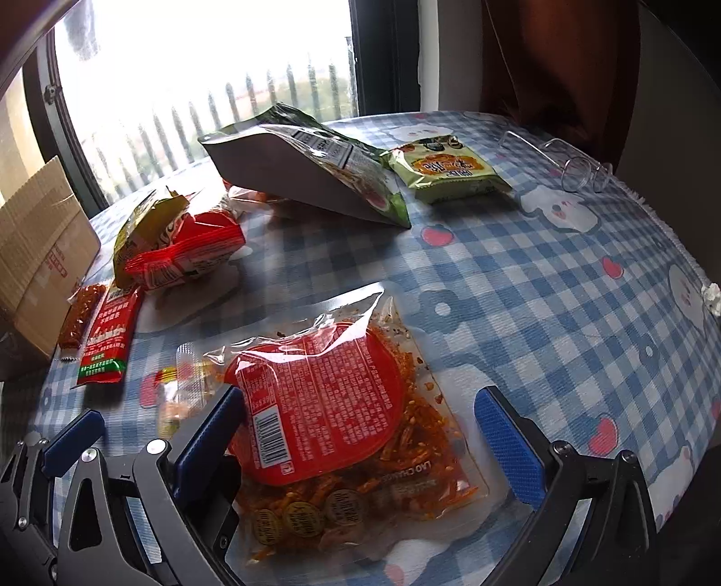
Operator: Calculate the distance from the point at <255, 432> to the blue-and-white checked cloth at <518, 280>. Use a full sentence.
Robot: The real-world distance between the point at <255, 432> and the blue-and-white checked cloth at <518, 280> is approximately 16.8 cm.
Operator: Check if the blue-and-white checked cloth at <518, 280> is closer to camera than the point at <255, 432>.
Robot: nope
Operator: In terms of depth, which comes first from the camera: the point at <221, 108> or the point at <384, 98>? Use a full sentence.
Robot: Looking at the point at <221, 108> and the point at <384, 98>, what sits nearer the lens is the point at <384, 98>.
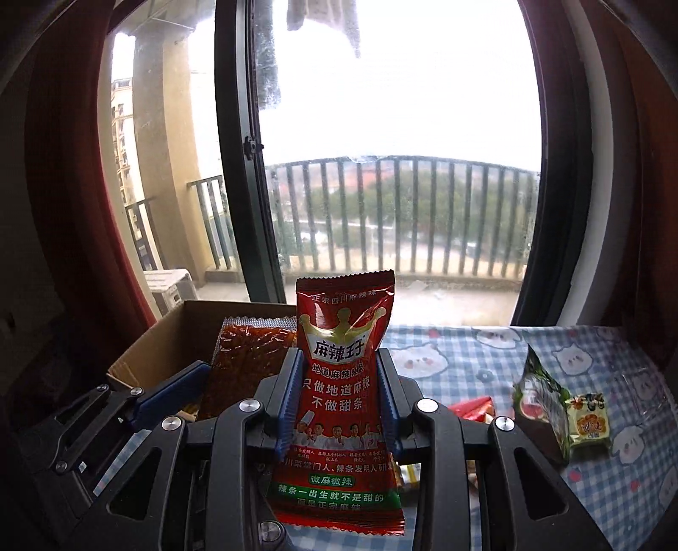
Operator: Calculate the distance from the green-and-dark snack bag at <542, 403> to the box at <170, 339>. Use a full sentence.
Robot: The real-world distance between the green-and-dark snack bag at <542, 403> and the box at <170, 339> is approximately 53.3 cm.
Operator: Check if the box at <170, 339> is closer to camera than the green-and-dark snack bag at <542, 403>.
Robot: nope
Operator: In terms of depth, which comes first from the camera: the blue checked cloth at <487, 360> or the point at <151, 304>? Use a full sentence.
Robot: Looking at the blue checked cloth at <487, 360> and the point at <151, 304>, what sits nearer the lens is the blue checked cloth at <487, 360>.
